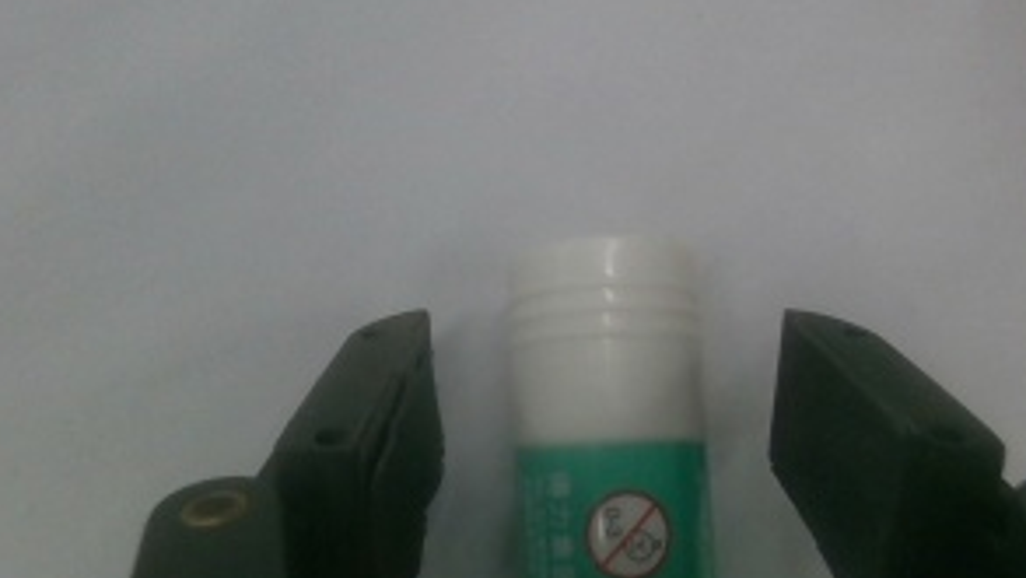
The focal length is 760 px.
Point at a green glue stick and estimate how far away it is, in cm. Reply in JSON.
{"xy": [607, 383], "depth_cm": 9.2}
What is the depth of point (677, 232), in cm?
12.1
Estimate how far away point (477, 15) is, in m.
0.12
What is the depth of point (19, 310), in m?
0.11
